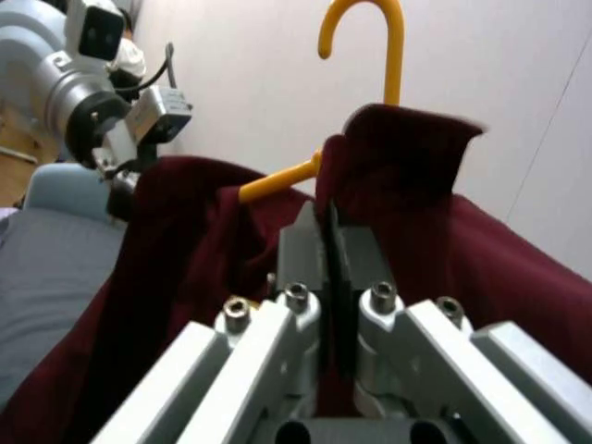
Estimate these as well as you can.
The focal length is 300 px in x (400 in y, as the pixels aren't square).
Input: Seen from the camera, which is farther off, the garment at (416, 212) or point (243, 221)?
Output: point (243, 221)
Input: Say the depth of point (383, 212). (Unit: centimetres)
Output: 15.0
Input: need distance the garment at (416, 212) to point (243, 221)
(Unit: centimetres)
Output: 9.7
